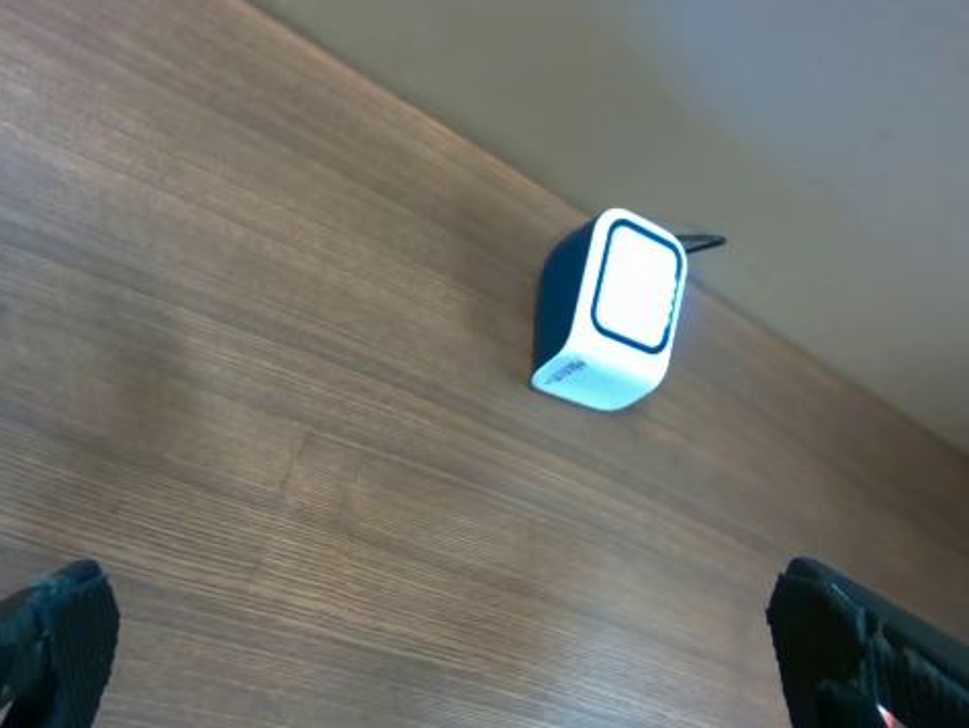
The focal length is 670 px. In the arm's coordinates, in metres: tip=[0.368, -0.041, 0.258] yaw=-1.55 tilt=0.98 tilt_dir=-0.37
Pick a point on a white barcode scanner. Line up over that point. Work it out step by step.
White barcode scanner: pixel (616, 266)
Where the gripper would land: (155, 635)
Error right in the image ≈ 0.244 m
Error up in the image ≈ 0.238 m
Image right, in the arm's axes = (cos(yaw), sin(yaw)) = (cos(-1.55), sin(-1.55)) = (0.021, -1.000)
Image up, in the arm's axes = (-sin(yaw), cos(yaw)) = (1.000, 0.021)
Move = error right × image right + error up × image up = 0.244 × (0.021, -1.000) + 0.238 × (1.000, 0.021) = (0.243, -0.239) m
Goal = tip + move = (0.368, -0.041) + (0.243, -0.239) = (0.611, -0.280) m
Distance to move = √(0.243² + (-0.239)²) = 0.341 m
Already lined up (within 0.02 m)? 0.341 ≥ 0.02, so no
